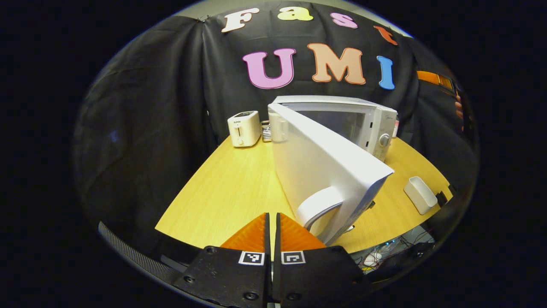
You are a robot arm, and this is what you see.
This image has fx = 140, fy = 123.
Find a white toaster. Give the pixel, then the depth in millimeters. Return JSON.

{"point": [243, 128], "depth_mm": 583}

which one closer to camera, point (365, 95) or the wooden table at (230, 188)? Return JSON.

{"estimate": "wooden table at (230, 188)"}

